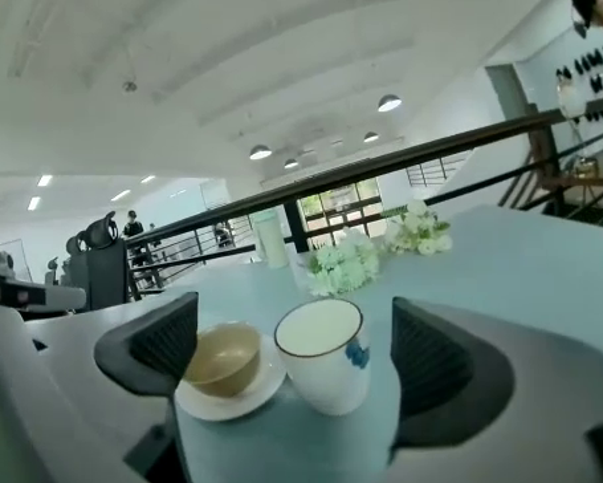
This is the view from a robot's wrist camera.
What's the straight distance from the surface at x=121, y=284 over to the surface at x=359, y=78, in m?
5.401

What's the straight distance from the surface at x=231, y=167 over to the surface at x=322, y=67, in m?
3.953

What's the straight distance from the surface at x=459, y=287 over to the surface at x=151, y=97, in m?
4.689

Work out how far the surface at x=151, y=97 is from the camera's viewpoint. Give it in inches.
100.8

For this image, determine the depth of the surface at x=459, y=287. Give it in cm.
27.6

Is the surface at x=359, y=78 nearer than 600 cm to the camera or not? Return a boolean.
true

